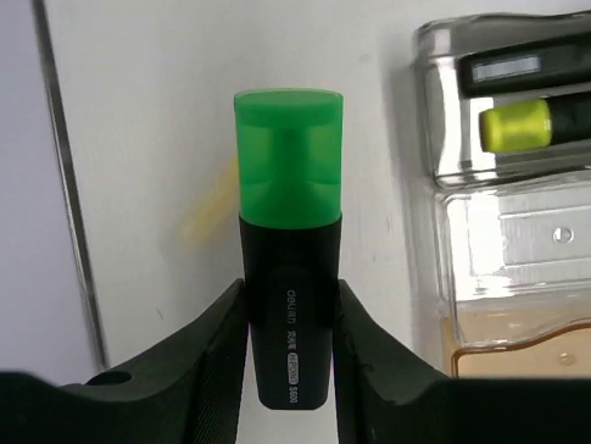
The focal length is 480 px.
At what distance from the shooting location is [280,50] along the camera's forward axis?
299 mm

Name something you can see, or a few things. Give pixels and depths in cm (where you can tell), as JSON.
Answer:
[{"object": "green highlighter", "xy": [289, 170], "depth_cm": 11.4}, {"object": "pink highlighter", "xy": [568, 55], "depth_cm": 25.5}, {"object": "yellow-capped highlighter", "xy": [580, 118], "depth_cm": 25.8}, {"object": "clear bin", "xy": [568, 243]}]

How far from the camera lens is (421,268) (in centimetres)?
30.3

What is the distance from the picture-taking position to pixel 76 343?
34.9 centimetres

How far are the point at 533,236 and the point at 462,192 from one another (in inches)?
2.02

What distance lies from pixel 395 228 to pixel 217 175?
121 millimetres

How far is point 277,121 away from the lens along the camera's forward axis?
11.0cm

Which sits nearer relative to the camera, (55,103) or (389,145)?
(389,145)

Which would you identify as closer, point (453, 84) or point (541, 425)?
point (541, 425)

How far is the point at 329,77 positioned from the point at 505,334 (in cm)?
19.7

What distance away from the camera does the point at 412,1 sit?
0.28 metres

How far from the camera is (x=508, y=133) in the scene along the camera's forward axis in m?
0.27

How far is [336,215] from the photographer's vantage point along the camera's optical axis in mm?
123

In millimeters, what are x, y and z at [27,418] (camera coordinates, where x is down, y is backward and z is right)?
(15, -35, -20)

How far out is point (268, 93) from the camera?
12.1cm

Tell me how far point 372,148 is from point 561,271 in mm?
140

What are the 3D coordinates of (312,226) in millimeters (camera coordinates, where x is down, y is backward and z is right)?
(1, -121, 4)

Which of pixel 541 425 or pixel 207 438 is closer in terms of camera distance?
pixel 541 425
